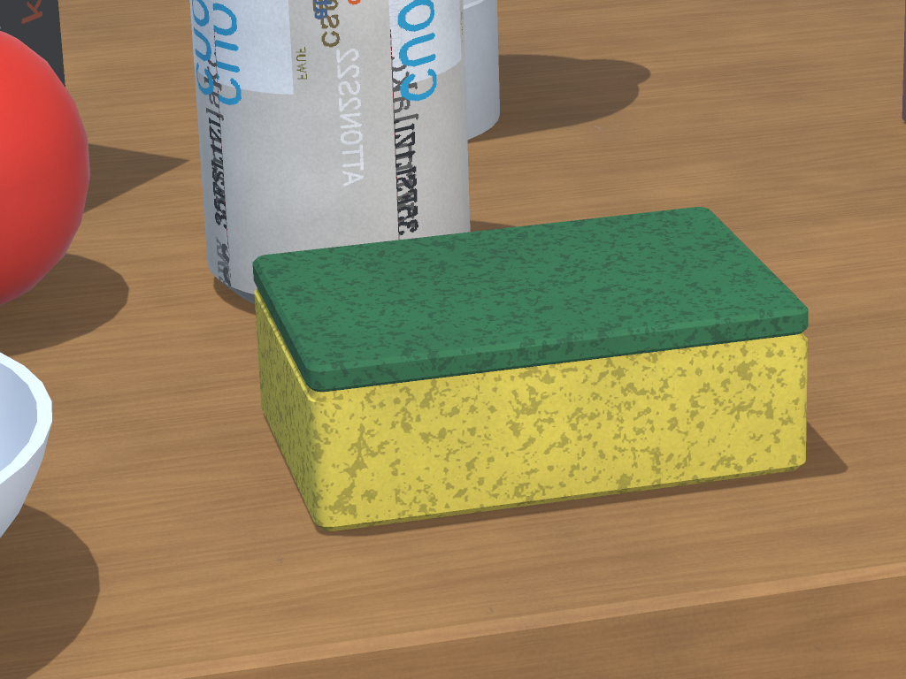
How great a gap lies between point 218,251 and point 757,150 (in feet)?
0.607

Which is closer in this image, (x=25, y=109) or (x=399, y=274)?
(x=399, y=274)

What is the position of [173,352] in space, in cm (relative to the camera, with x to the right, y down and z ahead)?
(-6.8, 0.3, 71.0)

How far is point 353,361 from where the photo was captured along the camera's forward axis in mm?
599

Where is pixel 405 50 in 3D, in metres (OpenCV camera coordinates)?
(-0.012, -0.070, 0.705)

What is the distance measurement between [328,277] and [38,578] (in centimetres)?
9.9

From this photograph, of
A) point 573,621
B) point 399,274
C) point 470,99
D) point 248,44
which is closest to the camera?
point 573,621

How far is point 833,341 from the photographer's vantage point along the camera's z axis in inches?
27.69

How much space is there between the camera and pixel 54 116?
2.340ft

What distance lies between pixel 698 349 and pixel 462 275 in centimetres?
5.9

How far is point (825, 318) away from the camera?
2.354 feet

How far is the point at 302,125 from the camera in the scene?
0.705 meters

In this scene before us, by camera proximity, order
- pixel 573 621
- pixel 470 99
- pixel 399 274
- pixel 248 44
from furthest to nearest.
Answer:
pixel 470 99 > pixel 248 44 > pixel 399 274 > pixel 573 621

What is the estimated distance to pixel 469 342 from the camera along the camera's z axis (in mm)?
607

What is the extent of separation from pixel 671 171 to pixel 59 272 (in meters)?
0.180

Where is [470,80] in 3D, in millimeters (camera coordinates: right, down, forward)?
(5, -76, 854)

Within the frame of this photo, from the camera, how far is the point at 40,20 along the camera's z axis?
809mm

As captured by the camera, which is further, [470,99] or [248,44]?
[470,99]

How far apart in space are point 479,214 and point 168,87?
0.163 meters

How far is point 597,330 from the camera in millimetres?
611

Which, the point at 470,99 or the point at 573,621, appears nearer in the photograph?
the point at 573,621

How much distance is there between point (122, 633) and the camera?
57.3 cm

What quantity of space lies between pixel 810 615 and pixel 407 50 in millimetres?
191
